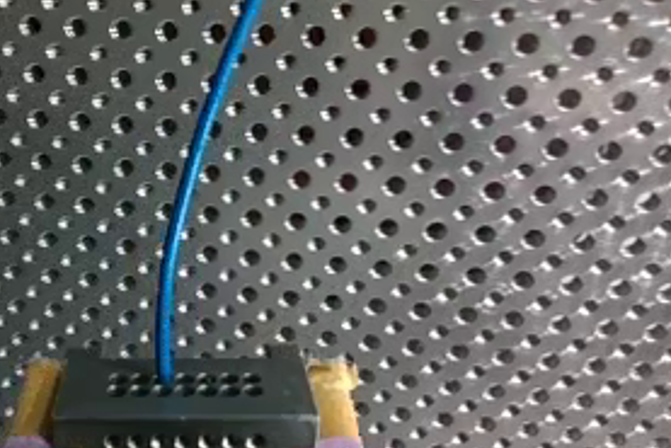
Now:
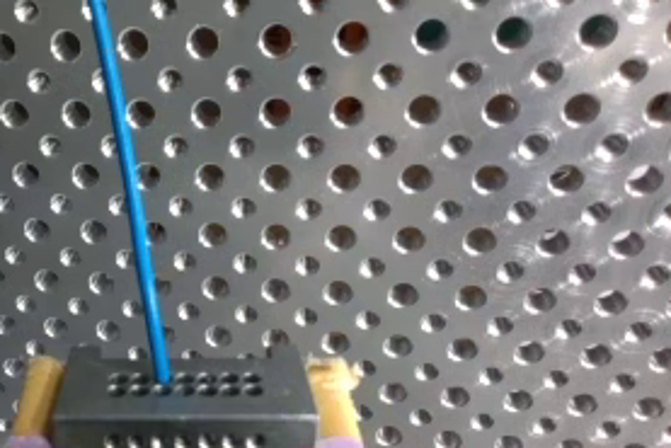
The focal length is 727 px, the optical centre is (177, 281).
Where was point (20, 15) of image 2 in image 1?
[142, 268]
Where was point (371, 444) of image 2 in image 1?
out of view
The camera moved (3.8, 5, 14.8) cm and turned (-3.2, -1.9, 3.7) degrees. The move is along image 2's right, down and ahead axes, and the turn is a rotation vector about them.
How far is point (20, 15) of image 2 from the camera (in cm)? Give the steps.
In image 1: (142, 268)
Lens distortion: small
Corrected for the turn = (142, 268) rotated by (3.2, 1.9, -3.7) degrees = (164, 229)
Disparity in y = 229 - 15 = 214 px
Pixels from centre = 229 - 281 = -52 px
Depth = (focal length * move down - pixels from centre * move ahead) / disparity = (727 * 5 - (-52) * 14.8) / 214 = (3635 - (-769.6)) / 214 = 4404.6 / 214 = 20.6 cm
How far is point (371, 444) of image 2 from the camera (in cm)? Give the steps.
In image 1: out of view, so can't triangulate
Estimated depth ~ 26.7 cm
